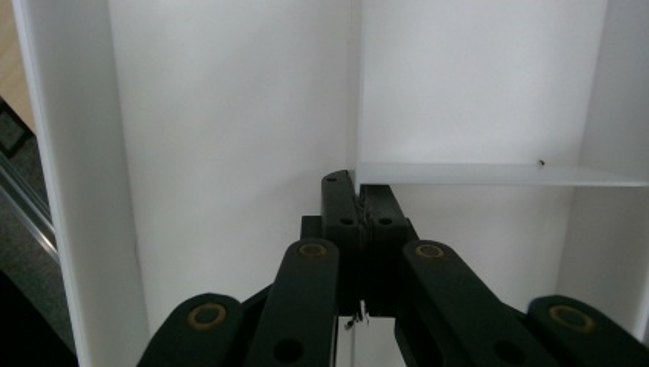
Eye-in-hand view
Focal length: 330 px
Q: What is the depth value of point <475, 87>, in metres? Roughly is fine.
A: 0.17
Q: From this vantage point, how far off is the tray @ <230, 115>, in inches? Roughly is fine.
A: 7
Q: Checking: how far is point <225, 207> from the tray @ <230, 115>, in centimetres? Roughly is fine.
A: 5
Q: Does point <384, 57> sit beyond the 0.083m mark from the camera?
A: yes
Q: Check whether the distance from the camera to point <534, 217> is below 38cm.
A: yes
